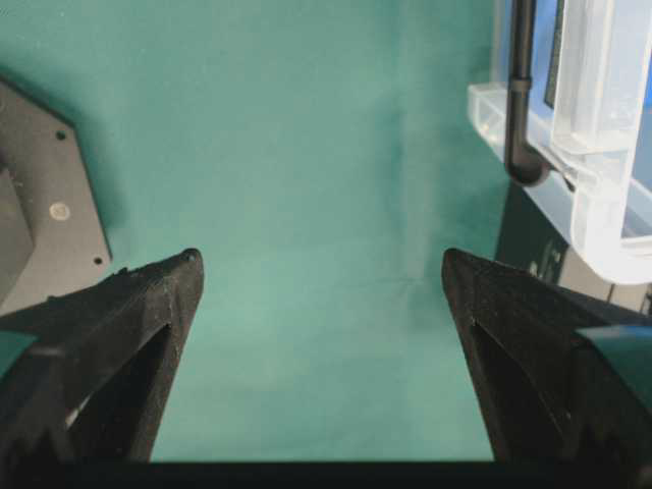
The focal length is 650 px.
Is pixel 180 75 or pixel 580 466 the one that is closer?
pixel 580 466

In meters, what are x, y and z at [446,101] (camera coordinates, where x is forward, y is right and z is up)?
(0.382, 0.078, 0.082)

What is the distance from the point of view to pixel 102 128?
370mm

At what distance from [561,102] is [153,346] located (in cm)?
16.8

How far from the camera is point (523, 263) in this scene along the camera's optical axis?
401mm

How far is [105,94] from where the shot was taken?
1.184 ft

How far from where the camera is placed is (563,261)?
0.345 m

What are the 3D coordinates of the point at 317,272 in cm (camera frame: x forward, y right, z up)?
(43.3, 0.1, -2.2)

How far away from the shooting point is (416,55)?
0.367 m

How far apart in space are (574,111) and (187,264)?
15.1cm

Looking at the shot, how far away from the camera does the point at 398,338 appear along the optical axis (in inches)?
18.43

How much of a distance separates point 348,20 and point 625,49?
0.175m

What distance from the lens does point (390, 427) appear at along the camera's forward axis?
513 millimetres

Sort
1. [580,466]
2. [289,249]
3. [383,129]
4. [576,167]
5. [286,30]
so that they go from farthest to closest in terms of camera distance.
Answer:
[289,249] → [383,129] → [286,30] → [576,167] → [580,466]

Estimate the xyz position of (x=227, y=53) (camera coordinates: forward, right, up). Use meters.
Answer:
(0.356, -0.048, 0.102)

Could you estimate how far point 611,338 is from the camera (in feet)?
0.324

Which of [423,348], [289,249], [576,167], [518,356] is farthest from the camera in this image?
[423,348]

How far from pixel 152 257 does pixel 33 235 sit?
0.072 m

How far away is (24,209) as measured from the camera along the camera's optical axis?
37.3cm

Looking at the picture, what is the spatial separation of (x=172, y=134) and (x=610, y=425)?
32.4cm

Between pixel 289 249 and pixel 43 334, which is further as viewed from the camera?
pixel 289 249
